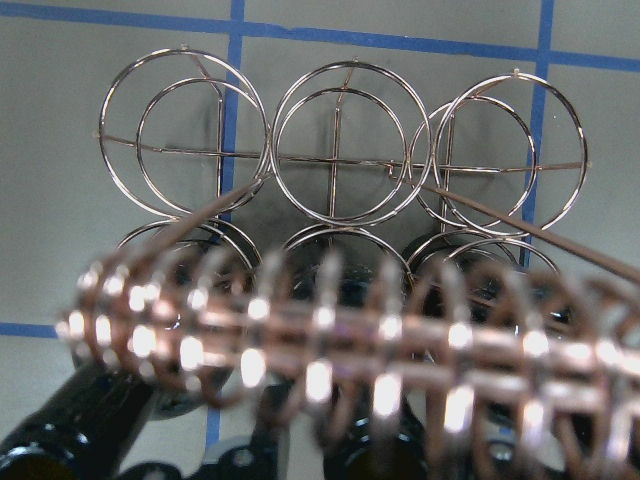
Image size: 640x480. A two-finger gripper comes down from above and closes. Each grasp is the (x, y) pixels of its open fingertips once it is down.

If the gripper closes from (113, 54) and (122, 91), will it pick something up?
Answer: No

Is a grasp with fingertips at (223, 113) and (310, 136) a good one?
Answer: Yes

